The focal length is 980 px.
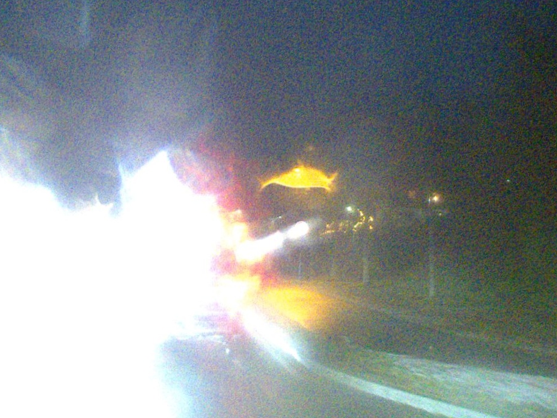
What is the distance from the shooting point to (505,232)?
34.5 m

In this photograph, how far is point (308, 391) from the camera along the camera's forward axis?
1098 cm

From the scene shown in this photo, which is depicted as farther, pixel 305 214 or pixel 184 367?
pixel 305 214

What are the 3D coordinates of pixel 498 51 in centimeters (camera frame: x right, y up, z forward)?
(400, 274, 1838)

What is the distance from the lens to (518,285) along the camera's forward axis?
94.9ft

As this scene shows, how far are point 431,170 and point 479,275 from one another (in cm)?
512

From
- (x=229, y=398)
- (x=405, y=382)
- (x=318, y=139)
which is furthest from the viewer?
(x=318, y=139)

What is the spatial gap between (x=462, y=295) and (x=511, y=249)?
313cm

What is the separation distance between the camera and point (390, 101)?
4331cm

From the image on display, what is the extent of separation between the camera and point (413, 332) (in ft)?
57.8

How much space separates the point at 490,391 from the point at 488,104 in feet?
31.7

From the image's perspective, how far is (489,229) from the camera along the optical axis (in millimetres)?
36628

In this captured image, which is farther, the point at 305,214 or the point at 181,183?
the point at 305,214

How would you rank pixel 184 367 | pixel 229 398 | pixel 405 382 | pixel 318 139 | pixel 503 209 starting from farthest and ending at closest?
pixel 318 139 > pixel 503 209 > pixel 184 367 > pixel 405 382 > pixel 229 398

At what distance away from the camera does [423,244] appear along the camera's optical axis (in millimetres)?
30460

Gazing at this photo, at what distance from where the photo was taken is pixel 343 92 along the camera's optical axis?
142 ft

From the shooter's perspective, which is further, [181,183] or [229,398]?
[181,183]

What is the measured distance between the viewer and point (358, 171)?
43067mm

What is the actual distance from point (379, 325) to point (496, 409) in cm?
1037

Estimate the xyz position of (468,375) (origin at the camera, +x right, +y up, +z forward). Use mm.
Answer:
(2175, -1817, 11361)

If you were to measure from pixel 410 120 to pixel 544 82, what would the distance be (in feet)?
35.8

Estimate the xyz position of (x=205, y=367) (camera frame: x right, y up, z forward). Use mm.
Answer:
(-968, -1999, 12867)

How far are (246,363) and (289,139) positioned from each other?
32.7 meters
